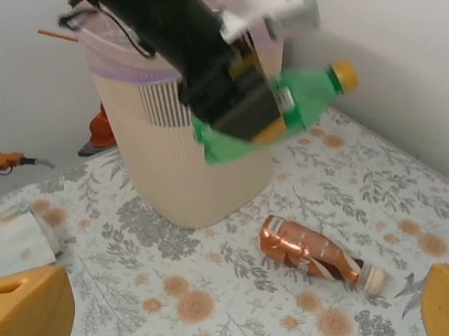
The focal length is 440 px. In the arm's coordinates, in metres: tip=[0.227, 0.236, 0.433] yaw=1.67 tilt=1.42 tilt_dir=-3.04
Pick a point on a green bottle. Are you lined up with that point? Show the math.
Green bottle: pixel (308, 96)
Going straight down, the gripper lands: below the picture
Error right in the picture ~ 0.055 m
Error up in the picture ~ 0.281 m
Picture right, in the arm's axes = (cos(yaw), sin(yaw)) = (cos(1.67), sin(1.67)) = (-0.099, 0.995)
Picture up, in the arm's axes = (-sin(yaw), cos(yaw)) = (-0.995, -0.099)
Move = error right * picture right + error up * picture up = 0.055 * (-0.099, 0.995) + 0.281 * (-0.995, -0.099) = (-0.285, 0.027) m
New position = tip + move = (0.227, 0.236) + (-0.285, 0.027) = (-0.058, 0.263) m
Length of the move = sqrt((-0.285)**2 + 0.027**2) = 0.286 m
Lined up (within 0.02 m)? 0.286 >= 0.02, so no
